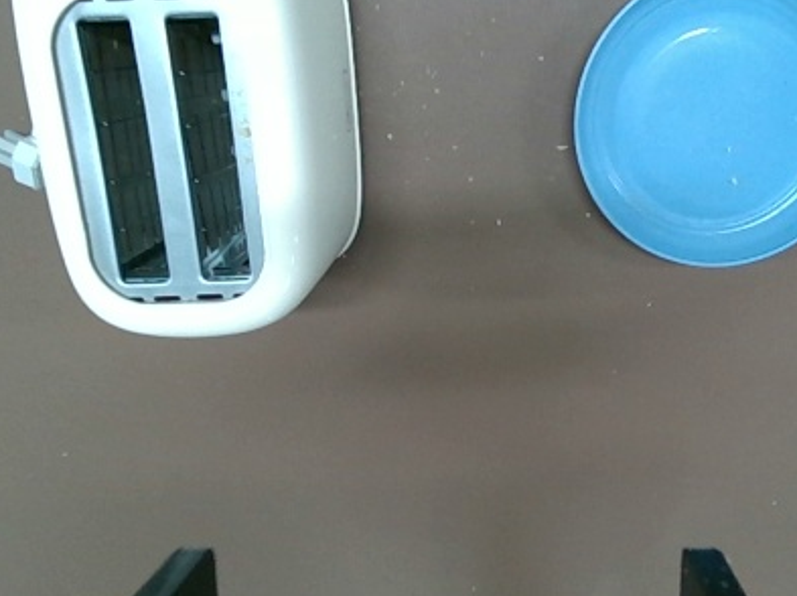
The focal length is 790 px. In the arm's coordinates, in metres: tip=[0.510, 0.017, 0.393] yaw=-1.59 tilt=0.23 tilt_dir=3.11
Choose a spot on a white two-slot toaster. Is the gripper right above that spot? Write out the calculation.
White two-slot toaster: pixel (191, 110)
Spot straight below the gripper: (487, 176)
Error right in the image ≈ -0.142 m
Error up in the image ≈ 0.066 m
Image right, in the arm's axes = (cos(yaw), sin(yaw)) = (cos(-1.59), sin(-1.59)) = (-0.019, -1.000)
Image up, in the arm's axes = (-sin(yaw), cos(yaw)) = (1.000, -0.019)
Move = error right * image right + error up * image up = -0.142 * (-0.019, -1.000) + 0.066 * (1.000, -0.019) = (0.069, 0.141) m
Target = tip + move = (0.510, 0.017) + (0.069, 0.141) = (0.579, 0.158) m
Length of the move = sqrt(0.069^2 + 0.141^2) = 0.157 m
Lined up (within 0.02 m)? 0.157 >= 0.02, so no
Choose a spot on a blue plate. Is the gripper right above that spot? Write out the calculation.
Blue plate: pixel (729, 114)
Spot straight below the gripper: (487, 176)
Error right in the image ≈ 0.164 m
Error up in the image ≈ 0.040 m
Image right, in the arm's axes = (cos(yaw), sin(yaw)) = (cos(-1.59), sin(-1.59)) = (-0.019, -1.000)
Image up, in the arm's axes = (-sin(yaw), cos(yaw)) = (1.000, -0.019)
Move = error right * image right + error up * image up = 0.164 * (-0.019, -1.000) + 0.040 * (1.000, -0.019) = (0.037, -0.165) m
Target = tip + move = (0.510, 0.017) + (0.037, -0.165) = (0.547, -0.148) m
Length of the move = sqrt(0.037^2 + (-0.165)^2) = 0.169 m
Lined up (within 0.02 m)? 0.169 >= 0.02, so no
